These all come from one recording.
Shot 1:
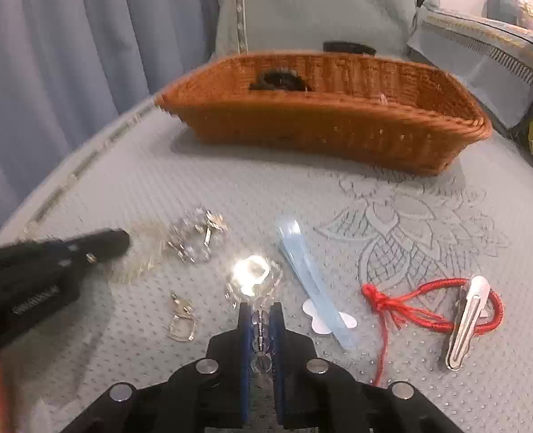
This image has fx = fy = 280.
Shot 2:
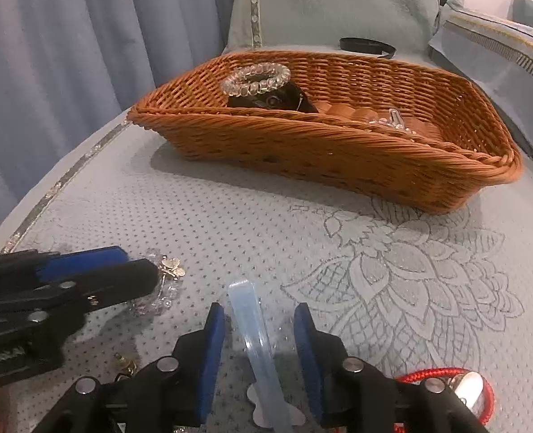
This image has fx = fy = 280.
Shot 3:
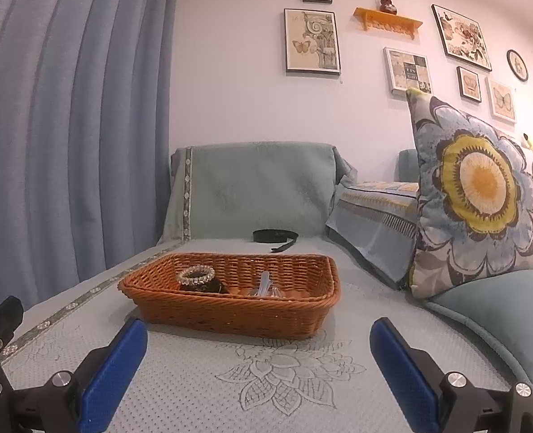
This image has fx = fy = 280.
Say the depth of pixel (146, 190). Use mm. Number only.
1170
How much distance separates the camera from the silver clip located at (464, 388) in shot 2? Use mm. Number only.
75
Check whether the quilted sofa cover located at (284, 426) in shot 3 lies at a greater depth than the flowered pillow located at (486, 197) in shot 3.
nope
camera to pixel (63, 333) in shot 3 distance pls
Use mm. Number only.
285
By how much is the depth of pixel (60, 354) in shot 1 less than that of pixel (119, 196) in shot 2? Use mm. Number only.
102
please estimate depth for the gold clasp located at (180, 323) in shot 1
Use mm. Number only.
129
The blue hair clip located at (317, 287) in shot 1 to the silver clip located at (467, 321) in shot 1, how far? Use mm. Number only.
81
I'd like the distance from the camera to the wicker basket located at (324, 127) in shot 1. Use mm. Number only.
197
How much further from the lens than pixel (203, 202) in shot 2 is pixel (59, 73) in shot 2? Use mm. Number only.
220
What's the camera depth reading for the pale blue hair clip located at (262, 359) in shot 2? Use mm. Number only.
108
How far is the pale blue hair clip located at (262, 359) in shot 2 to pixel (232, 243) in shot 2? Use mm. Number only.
73
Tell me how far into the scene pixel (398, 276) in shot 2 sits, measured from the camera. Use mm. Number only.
133
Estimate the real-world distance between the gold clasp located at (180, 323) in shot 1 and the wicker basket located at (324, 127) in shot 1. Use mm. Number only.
164
